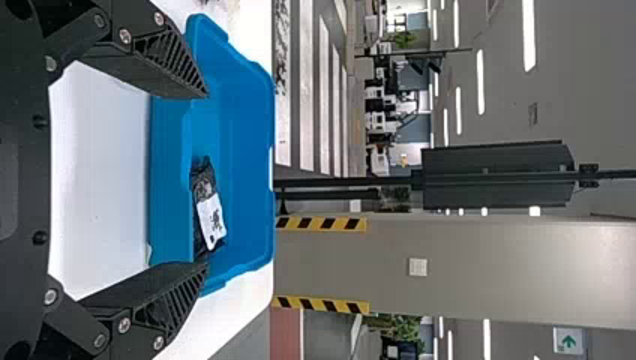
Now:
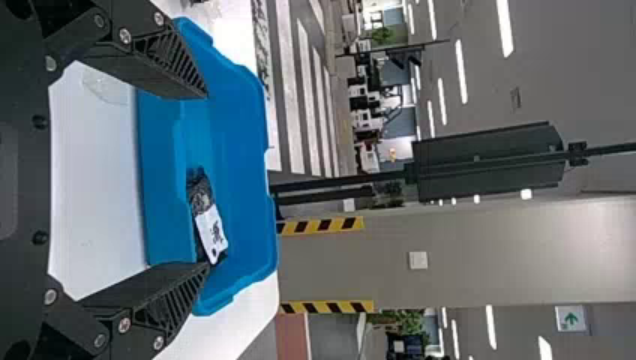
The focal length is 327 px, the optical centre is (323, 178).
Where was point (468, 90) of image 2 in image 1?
[486, 101]
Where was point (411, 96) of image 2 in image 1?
[428, 103]
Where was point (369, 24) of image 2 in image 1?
[392, 27]
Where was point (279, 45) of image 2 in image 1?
[300, 41]
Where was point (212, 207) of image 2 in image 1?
[214, 195]
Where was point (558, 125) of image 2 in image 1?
[574, 144]
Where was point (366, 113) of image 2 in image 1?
[381, 115]
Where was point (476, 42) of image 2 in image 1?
[498, 54]
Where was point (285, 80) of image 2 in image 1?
[302, 76]
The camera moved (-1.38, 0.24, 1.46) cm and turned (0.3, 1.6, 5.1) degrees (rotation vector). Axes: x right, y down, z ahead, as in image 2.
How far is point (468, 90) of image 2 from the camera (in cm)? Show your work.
Match in image 1: (486, 101)
Lens distortion: small
With the camera's turn undone = (486, 101) rotated by (-0.3, -1.6, -5.1) degrees = (467, 90)
Disparity in x = 467 - 468 = -1 px, too small to triangulate
Estimated depth ≈ 612.0 cm
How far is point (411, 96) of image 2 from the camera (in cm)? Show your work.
Match in image 1: (428, 103)
Lens distortion: small
With the camera's turn undone = (428, 103) rotated by (-0.3, -1.6, -5.1) degrees = (411, 97)
Disparity in y = 97 - 96 = 1 px, too small to triangulate
Estimated depth ≈ 826.7 cm
